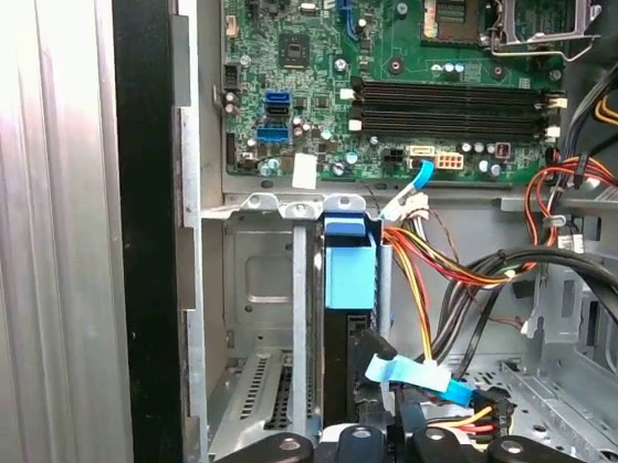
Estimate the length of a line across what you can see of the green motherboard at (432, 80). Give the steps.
True size ≈ 24.5 cm
Opposite edges: (223, 80), (561, 80)
Size in the image = 561 − 223 = 338 px
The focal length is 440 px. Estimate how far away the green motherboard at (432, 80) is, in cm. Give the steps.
Distance = focal length × true size ÷ size in the image = 440 × 24.5 ÷ 338 = 31.9 cm
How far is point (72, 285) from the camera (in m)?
0.33
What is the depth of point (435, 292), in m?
0.34
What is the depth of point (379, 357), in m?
0.18
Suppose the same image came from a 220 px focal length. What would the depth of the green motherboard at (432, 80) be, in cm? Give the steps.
Distance = focal length × true size ÷ size in the image = 220 × 24.5 ÷ 338 = 15.9 cm
